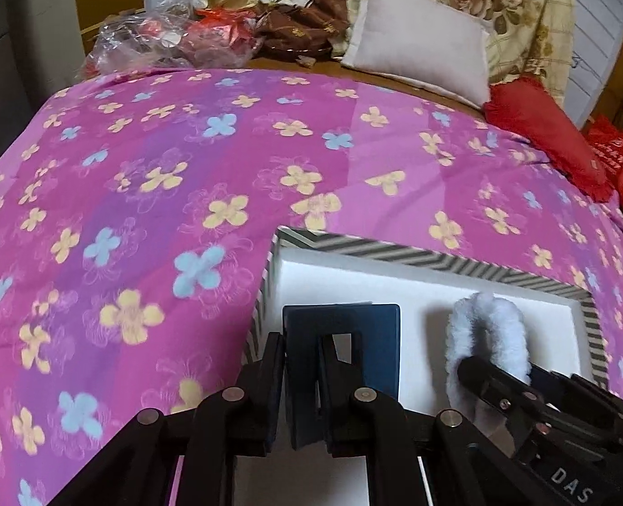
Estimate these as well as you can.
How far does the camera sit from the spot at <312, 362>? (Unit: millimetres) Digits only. 107
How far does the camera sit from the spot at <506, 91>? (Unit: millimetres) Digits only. 517
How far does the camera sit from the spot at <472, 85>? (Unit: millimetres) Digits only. 534
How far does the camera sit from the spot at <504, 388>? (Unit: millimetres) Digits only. 95
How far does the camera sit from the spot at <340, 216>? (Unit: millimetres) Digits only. 225
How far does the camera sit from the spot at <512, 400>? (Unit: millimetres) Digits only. 88
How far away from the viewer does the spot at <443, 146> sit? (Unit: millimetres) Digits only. 316
